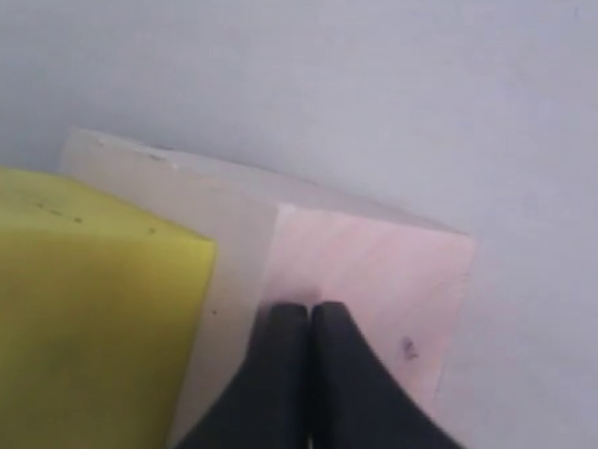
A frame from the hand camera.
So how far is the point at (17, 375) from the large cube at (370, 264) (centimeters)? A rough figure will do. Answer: about 7 cm
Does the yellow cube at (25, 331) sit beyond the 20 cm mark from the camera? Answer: nope
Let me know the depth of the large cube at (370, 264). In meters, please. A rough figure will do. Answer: about 0.14 m
